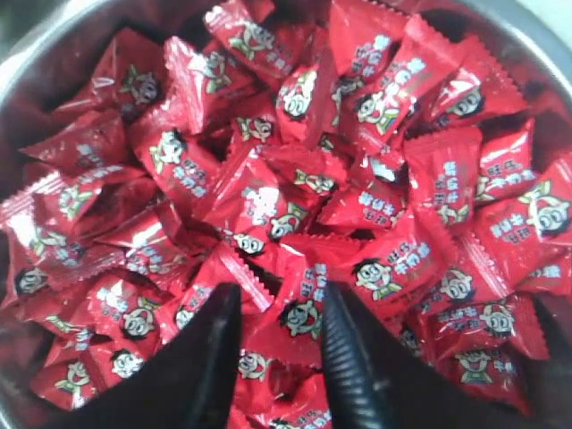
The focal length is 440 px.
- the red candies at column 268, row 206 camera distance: 0.146 meters.
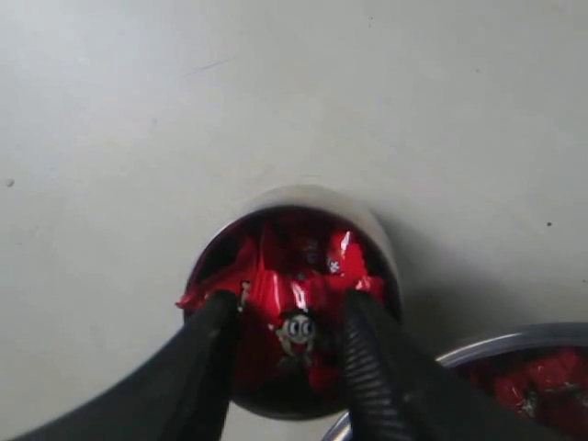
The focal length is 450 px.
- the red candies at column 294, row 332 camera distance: 0.128 meters.
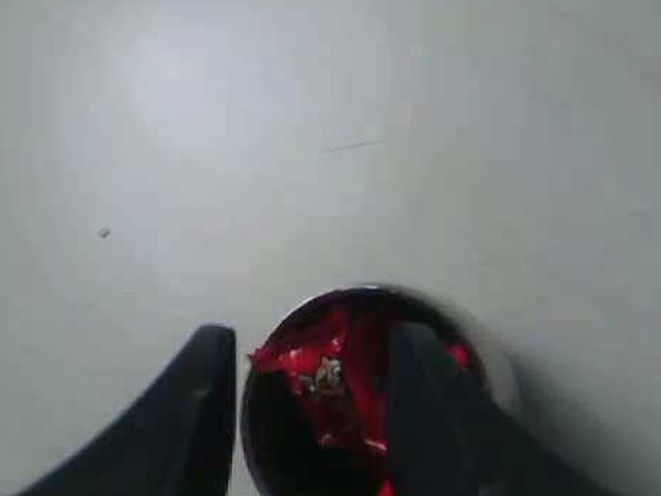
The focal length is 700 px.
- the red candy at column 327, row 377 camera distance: 0.191 meters.
